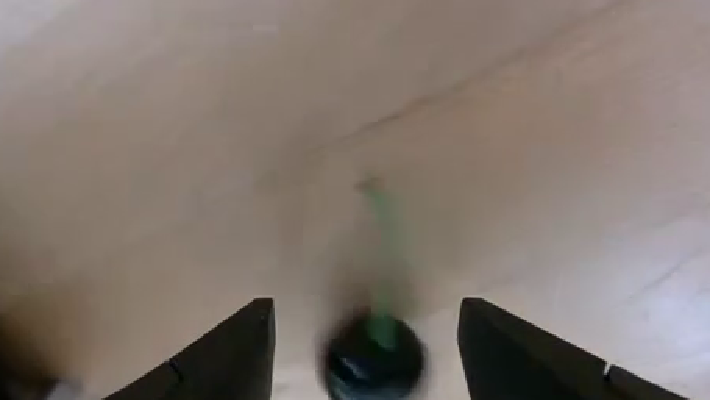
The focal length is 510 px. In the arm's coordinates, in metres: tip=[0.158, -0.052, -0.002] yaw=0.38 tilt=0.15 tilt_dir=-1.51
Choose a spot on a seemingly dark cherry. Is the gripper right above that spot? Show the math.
Seemingly dark cherry: at (373, 366)
Spot straight below the gripper: (352, 293)
Offset right in the image ≈ 0.005 m
Offset up in the image ≈ -0.016 m
Image right, in the arm's axes = (cos(yaw), sin(yaw)) = (cos(0.38), sin(0.38)) = (0.929, 0.371)
Image up, in the arm's axes = (-sin(yaw), cos(yaw)) = (-0.371, 0.929)
Move = offset right × image right + offset up × image up = 0.005 × (0.929, 0.371) + (-0.016) × (-0.371, 0.929) = (0.011, -0.013) m
New position = tip + move = (0.158, -0.052) + (0.011, -0.013) = (0.169, -0.065) m
Length of the move = √(0.011² + (-0.013)²) = 0.017 m
Lined up (within 0.02 m)? 0.017 < 0.02, so yes
